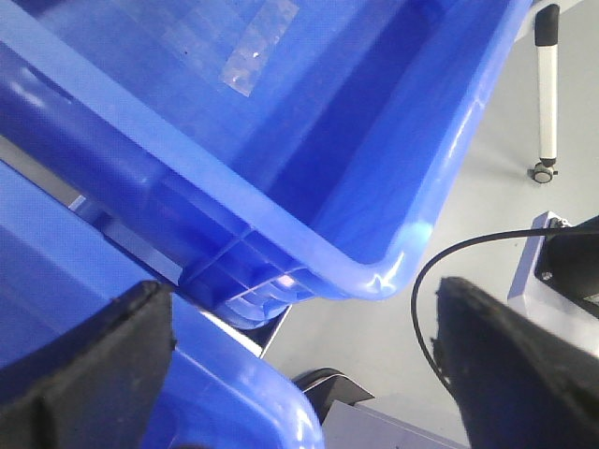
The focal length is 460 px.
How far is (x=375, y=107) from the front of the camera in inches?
17.82

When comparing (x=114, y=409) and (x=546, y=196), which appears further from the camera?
(x=546, y=196)

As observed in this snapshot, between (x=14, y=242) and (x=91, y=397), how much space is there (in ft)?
0.318

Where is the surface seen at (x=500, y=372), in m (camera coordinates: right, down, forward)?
(0.038, 0.032, 0.089)

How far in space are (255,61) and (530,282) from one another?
0.338 m

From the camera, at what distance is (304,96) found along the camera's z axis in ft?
1.391

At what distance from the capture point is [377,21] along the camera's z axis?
49.6 cm

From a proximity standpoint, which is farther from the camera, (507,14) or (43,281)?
(507,14)

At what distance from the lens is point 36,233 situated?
0.149 meters

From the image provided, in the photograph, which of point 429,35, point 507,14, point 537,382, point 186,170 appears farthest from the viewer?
point 429,35

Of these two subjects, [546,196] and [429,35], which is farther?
[546,196]

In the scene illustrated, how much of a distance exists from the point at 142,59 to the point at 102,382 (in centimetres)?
33.0

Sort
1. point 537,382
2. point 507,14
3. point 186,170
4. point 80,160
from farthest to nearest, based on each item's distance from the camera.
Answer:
point 507,14 > point 80,160 > point 186,170 > point 537,382

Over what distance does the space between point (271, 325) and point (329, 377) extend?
2.974 feet

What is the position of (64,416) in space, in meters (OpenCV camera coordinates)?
(-0.036, 0.032, 0.071)

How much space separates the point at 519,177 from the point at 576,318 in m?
1.447

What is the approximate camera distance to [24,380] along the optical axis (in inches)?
2.73

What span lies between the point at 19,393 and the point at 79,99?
0.403 ft

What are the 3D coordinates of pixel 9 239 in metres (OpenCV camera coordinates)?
(-0.095, 0.011, 0.153)

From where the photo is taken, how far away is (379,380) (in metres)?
1.272

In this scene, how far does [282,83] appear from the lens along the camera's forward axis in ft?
1.371

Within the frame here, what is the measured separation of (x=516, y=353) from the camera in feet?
0.275

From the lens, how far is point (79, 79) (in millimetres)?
165
